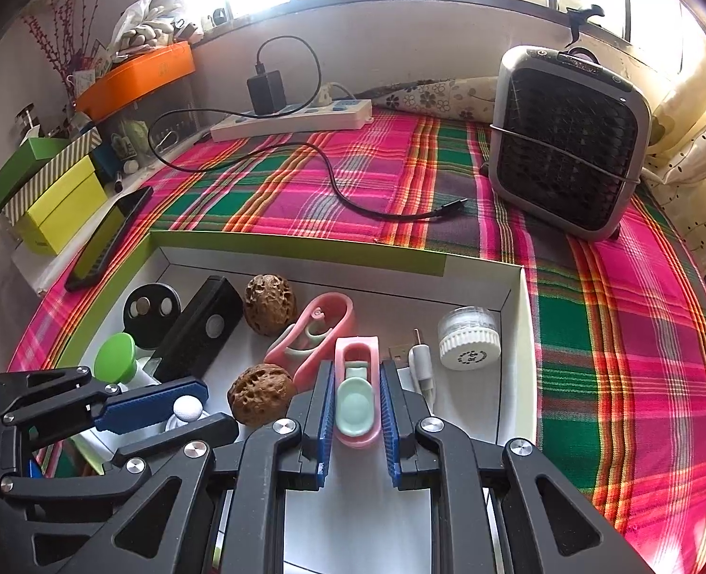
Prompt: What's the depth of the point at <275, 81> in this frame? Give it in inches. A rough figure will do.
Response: The depth is 14 in.

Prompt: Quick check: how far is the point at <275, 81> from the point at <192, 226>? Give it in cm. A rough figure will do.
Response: Roughly 28 cm in a straight line.

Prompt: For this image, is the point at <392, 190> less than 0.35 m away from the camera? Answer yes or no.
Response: yes

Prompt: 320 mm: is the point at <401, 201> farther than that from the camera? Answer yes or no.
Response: no

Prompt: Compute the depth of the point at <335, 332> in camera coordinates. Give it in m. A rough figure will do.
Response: The depth is 0.13 m.

